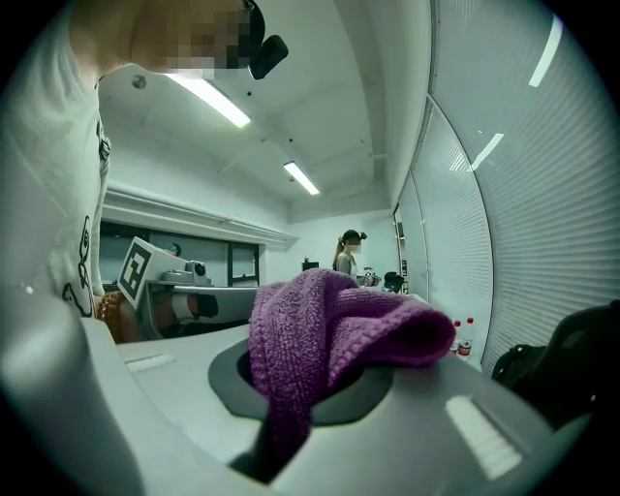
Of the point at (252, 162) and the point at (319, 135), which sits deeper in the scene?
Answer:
the point at (252, 162)
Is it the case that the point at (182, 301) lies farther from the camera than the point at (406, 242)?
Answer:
no
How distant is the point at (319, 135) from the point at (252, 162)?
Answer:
149 centimeters
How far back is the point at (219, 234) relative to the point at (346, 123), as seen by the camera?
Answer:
89 centimeters
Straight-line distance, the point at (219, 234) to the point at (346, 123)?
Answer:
327 centimeters
